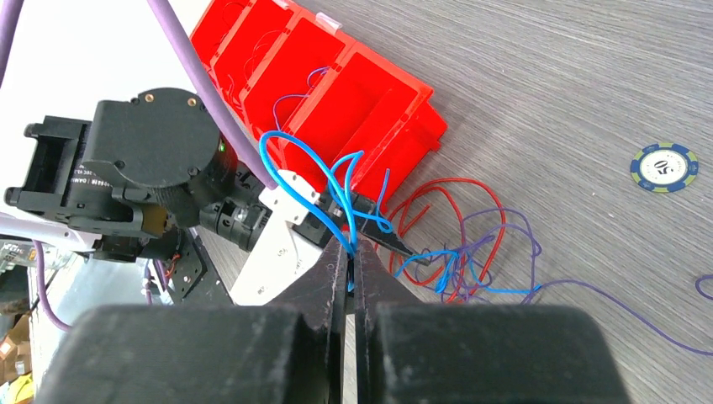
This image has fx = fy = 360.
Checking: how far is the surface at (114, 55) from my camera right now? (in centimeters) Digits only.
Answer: 68
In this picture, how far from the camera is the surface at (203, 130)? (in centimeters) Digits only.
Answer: 19
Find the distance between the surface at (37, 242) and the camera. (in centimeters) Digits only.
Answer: 45
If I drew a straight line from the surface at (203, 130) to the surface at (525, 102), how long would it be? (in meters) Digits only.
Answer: 0.30
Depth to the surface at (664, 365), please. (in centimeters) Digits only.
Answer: 25
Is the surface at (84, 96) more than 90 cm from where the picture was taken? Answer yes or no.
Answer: no
